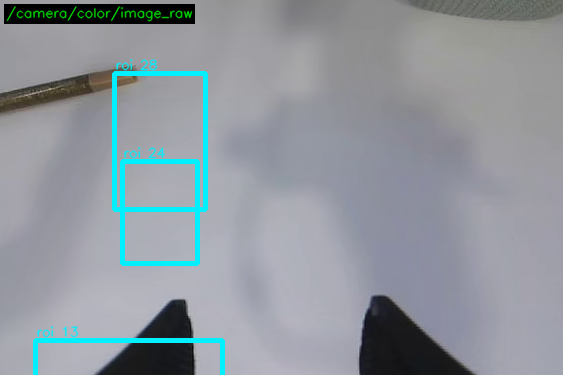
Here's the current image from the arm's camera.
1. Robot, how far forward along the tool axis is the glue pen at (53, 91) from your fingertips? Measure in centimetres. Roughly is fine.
28
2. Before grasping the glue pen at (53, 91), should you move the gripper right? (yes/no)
no
